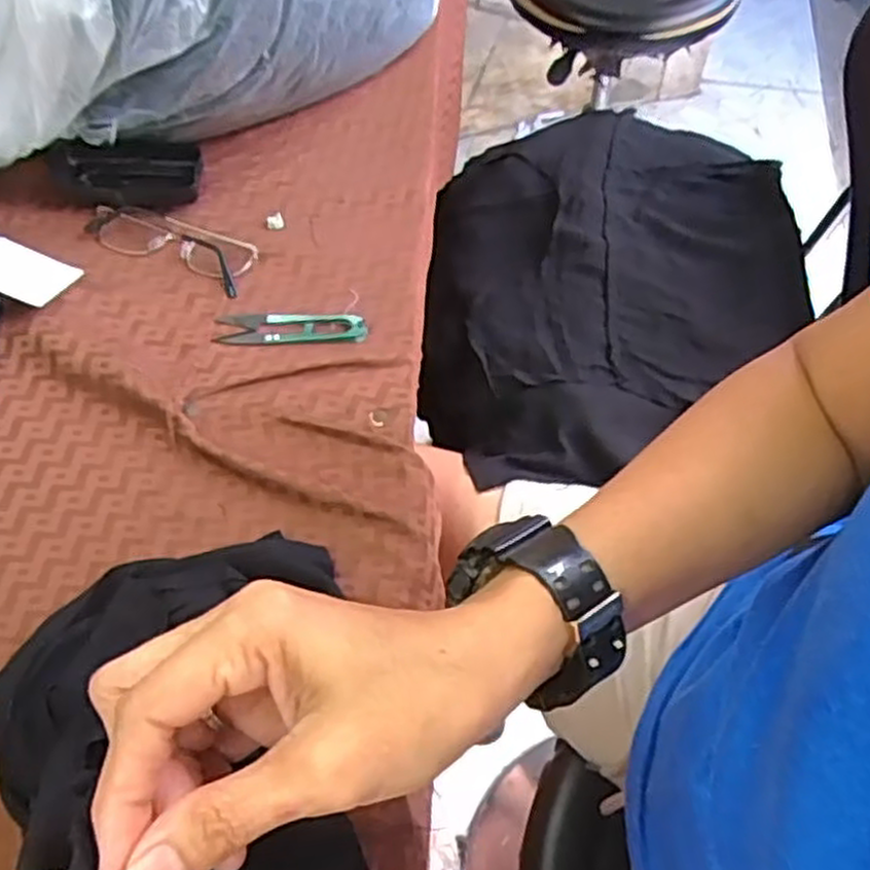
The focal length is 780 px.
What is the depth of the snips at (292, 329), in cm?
53.4
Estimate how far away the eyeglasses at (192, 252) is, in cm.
57.2
